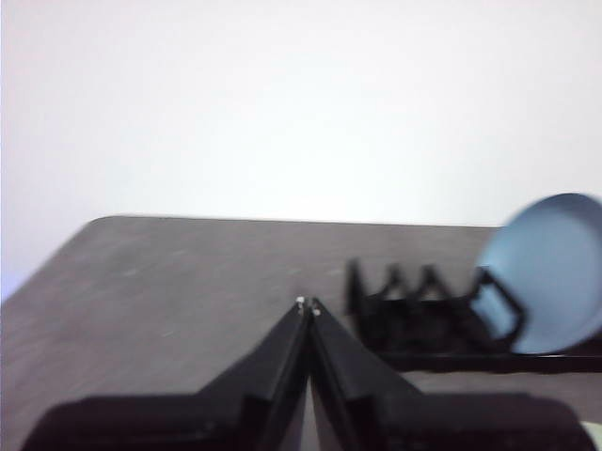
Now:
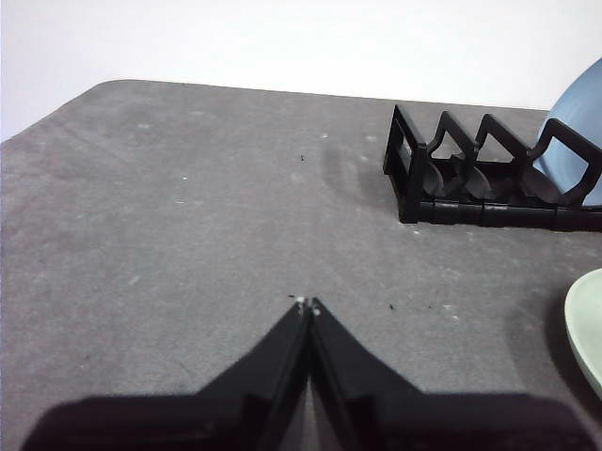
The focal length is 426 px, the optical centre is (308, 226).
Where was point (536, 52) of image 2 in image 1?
[477, 180]
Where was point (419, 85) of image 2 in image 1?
[379, 210]
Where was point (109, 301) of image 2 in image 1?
out of view
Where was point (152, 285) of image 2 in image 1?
out of view
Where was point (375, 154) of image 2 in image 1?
[338, 291]
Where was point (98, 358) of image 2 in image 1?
out of view
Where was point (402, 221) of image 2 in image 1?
hidden
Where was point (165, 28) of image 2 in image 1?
[150, 171]
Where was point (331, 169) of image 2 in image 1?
hidden
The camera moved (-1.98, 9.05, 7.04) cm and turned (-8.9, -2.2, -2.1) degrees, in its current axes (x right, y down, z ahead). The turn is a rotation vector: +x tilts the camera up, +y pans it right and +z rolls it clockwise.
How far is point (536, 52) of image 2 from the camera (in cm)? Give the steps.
Same point in image 1: (477, 180)
Lens distortion: small
Without the rotation = (477, 180) rotated by (8.9, 2.2, 2.1) degrees = (504, 117)
Parallax in y = 117 - 52 = 65 px
Pixels from centre = 117 - 226 = -109 px
Depth = (focal length × move down - pixels from centre × move ahead) / parallax = (426 × 9.05 - (-109) × 7.04) / 65 = (3855.3 - (-767.36)) / 65 = 4622.66 / 65 = 71.1 cm
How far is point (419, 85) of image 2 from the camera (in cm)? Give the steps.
Same point in image 1: (379, 210)
Lens distortion: small
Without the rotation = (379, 210) rotated by (8.9, 2.2, 2.1) degrees = (399, 145)
Parallax in y = 145 - 85 = 60 px
Pixels from centre = 145 - 226 = -81 px
Depth = (focal length × move down - pixels from centre × move ahead) / parallax = (426 × 9.05 - (-81) × 7.04) / 60 = (3855.3 - (-570.24)) / 60 = 4425.54 / 60 = 73.8 cm
